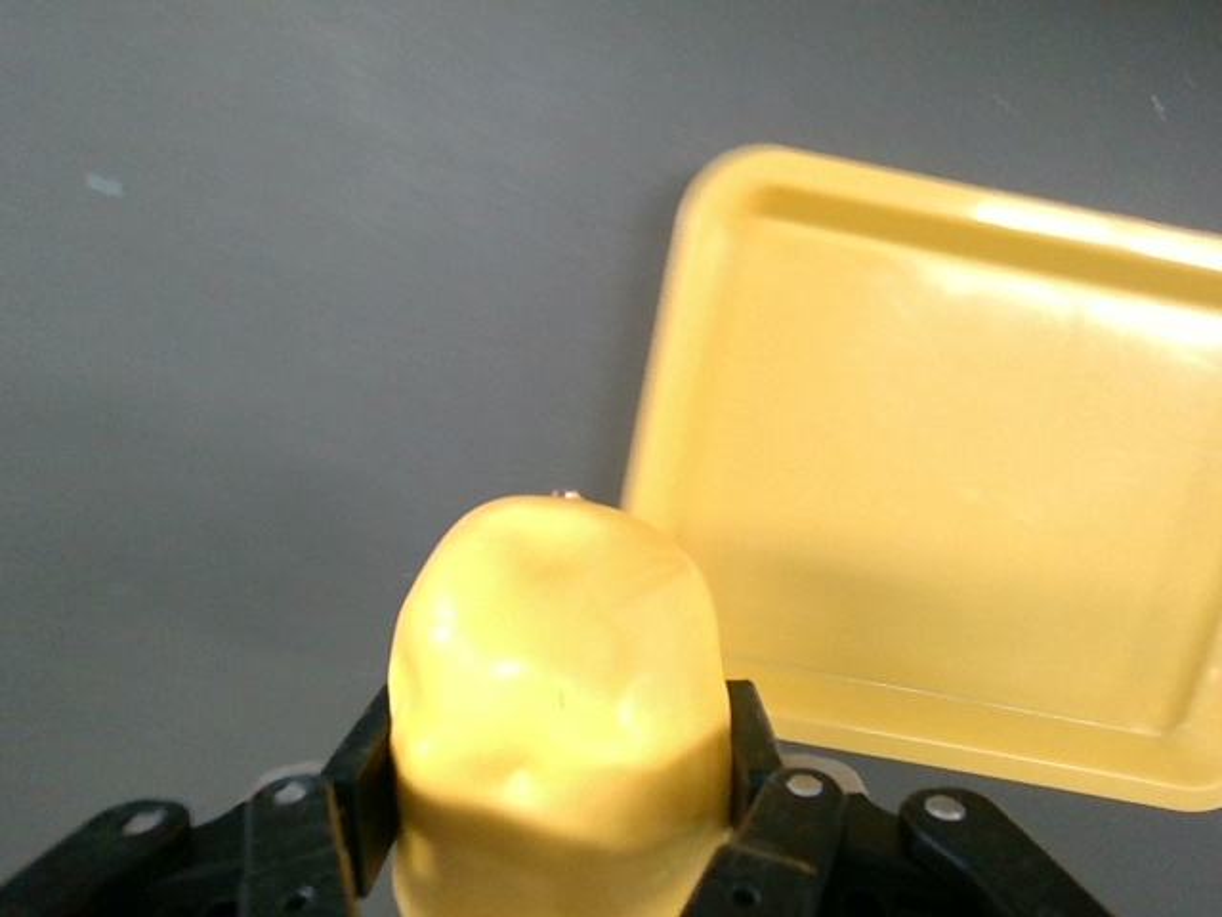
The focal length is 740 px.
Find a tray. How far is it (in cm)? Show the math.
Location: (927, 444)
Endpoints: (902, 760), (1002, 193)
Apparent span = √((1002 − 902)² + (760 − 193)²) = 576 px
Actual span ≈ 26.4 cm
Distance from the camera = focal length × actual span ÷ apparent span = 740 × 26.4 ÷ 576 = 33.9 cm
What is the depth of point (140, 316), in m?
0.353
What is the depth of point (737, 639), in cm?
37.2
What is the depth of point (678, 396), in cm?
33.0
